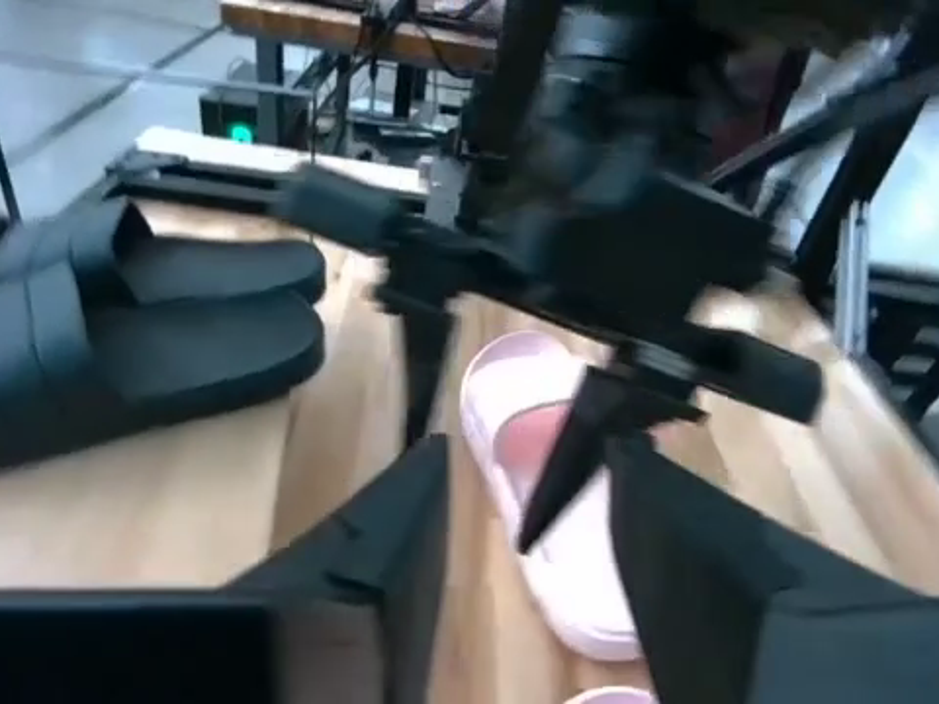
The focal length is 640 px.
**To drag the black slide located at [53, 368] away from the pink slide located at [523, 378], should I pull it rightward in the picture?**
no

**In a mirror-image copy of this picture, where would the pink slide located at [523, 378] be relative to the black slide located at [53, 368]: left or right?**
left

